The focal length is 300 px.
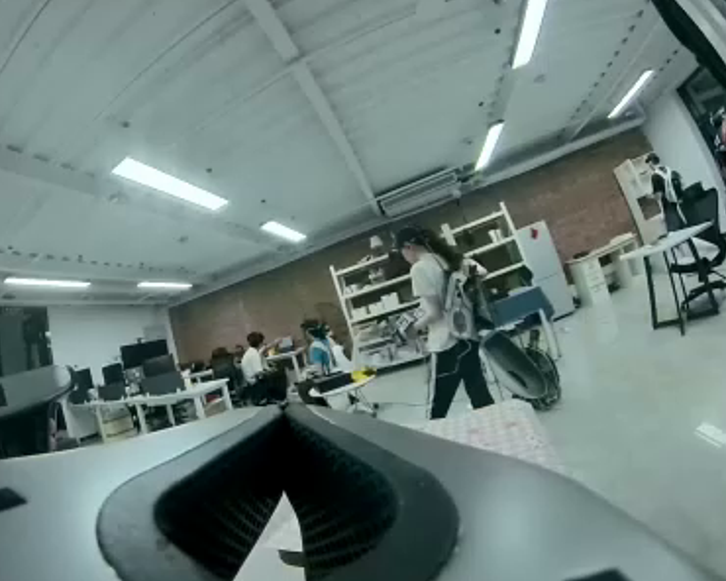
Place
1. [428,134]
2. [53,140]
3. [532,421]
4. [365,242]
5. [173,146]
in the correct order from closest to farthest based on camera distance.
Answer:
[532,421] < [53,140] < [173,146] < [428,134] < [365,242]

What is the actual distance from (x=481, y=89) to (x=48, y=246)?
5.431 m

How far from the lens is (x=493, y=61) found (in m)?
2.409

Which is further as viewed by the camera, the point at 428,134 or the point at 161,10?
the point at 428,134

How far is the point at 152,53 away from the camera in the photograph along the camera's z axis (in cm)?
112.4

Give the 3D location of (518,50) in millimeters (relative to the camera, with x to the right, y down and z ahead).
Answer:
(1311, -1760, 1840)

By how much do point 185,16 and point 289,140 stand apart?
1543 mm

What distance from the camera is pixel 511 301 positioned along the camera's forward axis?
295.2 cm

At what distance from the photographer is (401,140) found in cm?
333.6

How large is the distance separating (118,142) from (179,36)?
1045mm

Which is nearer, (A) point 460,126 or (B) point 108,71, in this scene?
(B) point 108,71

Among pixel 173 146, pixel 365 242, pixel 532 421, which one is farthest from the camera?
pixel 365 242

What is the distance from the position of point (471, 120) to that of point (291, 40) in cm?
274.8

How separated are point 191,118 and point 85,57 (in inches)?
36.12

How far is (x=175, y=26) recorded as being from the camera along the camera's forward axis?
105.0cm

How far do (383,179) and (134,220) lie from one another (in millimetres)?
3427

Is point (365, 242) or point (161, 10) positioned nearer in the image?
point (161, 10)

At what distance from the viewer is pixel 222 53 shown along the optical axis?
1383mm

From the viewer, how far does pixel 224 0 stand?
3.461 feet

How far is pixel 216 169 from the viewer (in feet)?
8.314

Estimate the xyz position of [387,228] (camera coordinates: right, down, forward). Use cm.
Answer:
(43.0, -103.0, 501.1)

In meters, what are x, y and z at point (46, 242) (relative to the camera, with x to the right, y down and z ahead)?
(-3.682, -0.499, 2.201)

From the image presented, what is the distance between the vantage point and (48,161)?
1.340 metres
